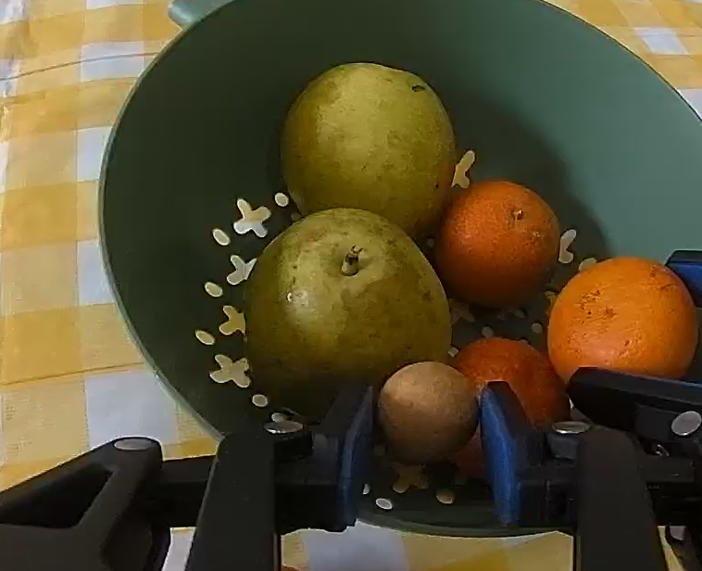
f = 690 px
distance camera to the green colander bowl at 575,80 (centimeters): 25
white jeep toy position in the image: White jeep toy not found.
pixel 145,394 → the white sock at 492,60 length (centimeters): White sock not found.
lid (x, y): Not found.
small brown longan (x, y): 427,412
